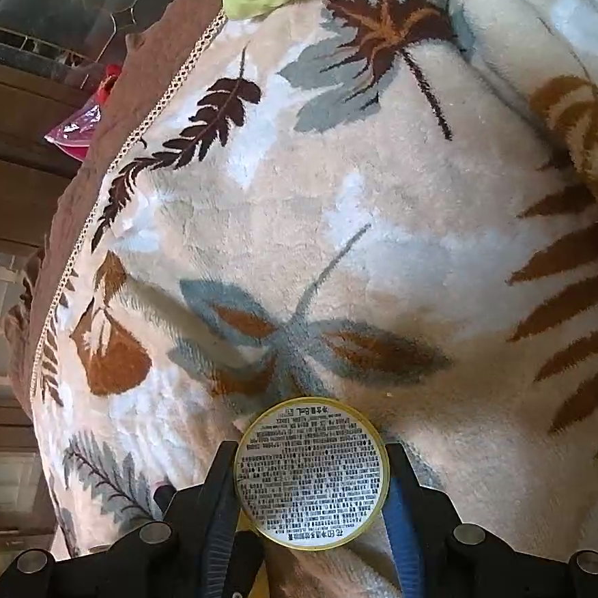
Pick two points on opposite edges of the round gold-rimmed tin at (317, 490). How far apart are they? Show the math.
Actual span: about 4.1 cm
Endpoints: (287, 400), (336, 547)
Span in the image = sqrt((336 - 287)^2 + (547 - 400)^2) = 155 px
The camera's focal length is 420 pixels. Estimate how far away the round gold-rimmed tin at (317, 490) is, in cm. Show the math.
Distance = focal length * actual span / span in the image = 420 * 4.1 / 155 = 11.1 cm
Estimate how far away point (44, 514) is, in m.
1.56
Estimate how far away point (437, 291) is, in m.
0.15
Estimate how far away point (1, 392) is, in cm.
103.4
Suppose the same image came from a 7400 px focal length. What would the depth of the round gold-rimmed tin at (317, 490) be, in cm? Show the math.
Distance = focal length * actual span / span in the image = 7400 * 4.1 / 155 = 195.7 cm
